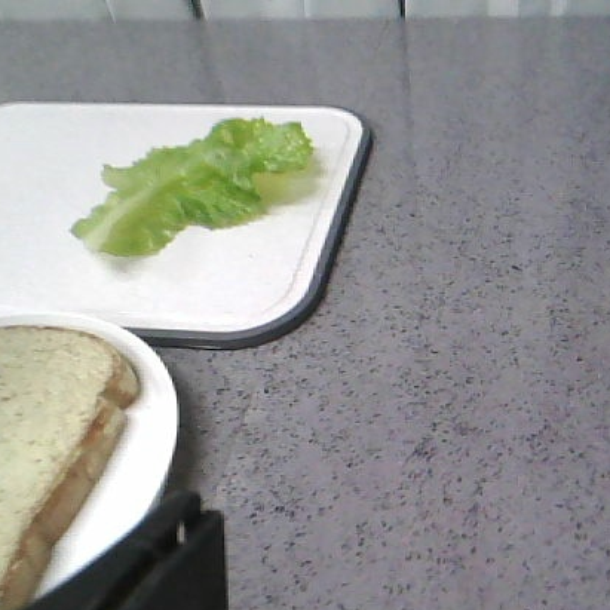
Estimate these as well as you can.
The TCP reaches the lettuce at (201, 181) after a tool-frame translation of 131 mm to the left, 5 mm up and 346 mm forward.
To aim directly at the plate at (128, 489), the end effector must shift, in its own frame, down.
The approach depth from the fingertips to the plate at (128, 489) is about 160 mm.
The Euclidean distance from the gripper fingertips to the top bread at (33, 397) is 248 mm.
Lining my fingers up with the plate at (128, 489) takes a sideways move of 119 mm to the left.
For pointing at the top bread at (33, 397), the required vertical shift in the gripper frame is down.
